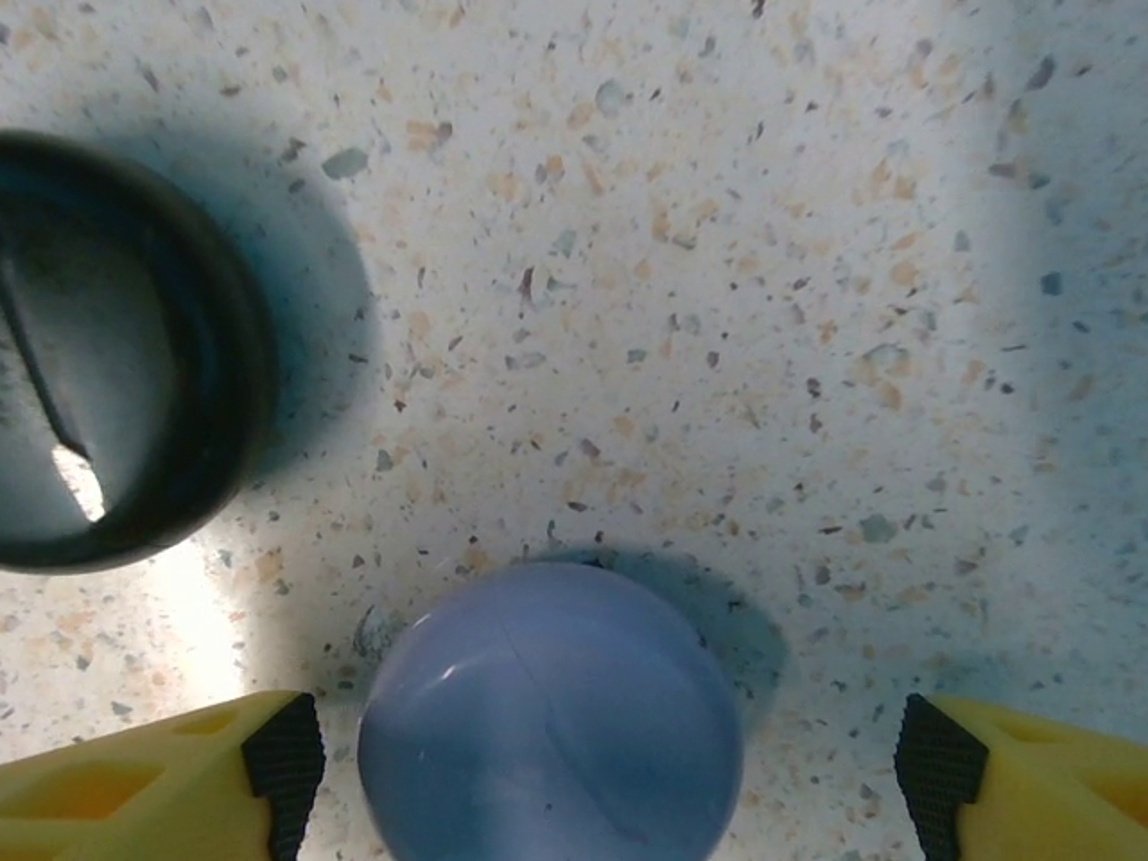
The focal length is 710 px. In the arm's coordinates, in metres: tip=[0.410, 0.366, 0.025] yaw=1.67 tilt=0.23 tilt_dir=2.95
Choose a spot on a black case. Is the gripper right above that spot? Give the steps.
Black case: pixel (108, 377)
Spot straight below the gripper: (587, 698)
Error right in the image ~ -0.049 m
Error up in the image ~ 0.045 m
Image right, in the arm's axes = (cos(yaw), sin(yaw)) = (cos(1.67), sin(1.67)) = (-0.099, 0.995)
Image up, in the arm's axes = (-sin(yaw), cos(yaw)) = (-0.995, -0.099)
Move = error right * image right + error up * image up = -0.049 * (-0.099, 0.995) + 0.045 * (-0.995, -0.099) = (-0.040, -0.053) m
Goal = tip + move = (0.410, 0.366) + (-0.040, -0.053) = (0.370, 0.313) m
Length of the move = sqrt((-0.040)**2 + (-0.053)**2) = 0.066 m
Lined up (within 0.02 m)? 0.066 >= 0.02, so no
